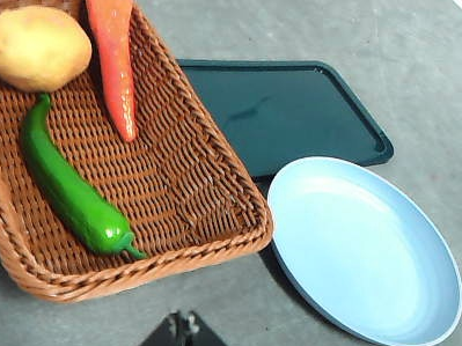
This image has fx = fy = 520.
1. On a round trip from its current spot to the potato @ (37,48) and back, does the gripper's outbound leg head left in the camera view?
Yes
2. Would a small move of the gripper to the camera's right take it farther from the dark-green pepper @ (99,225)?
Yes
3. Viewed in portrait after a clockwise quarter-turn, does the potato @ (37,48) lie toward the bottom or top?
Top
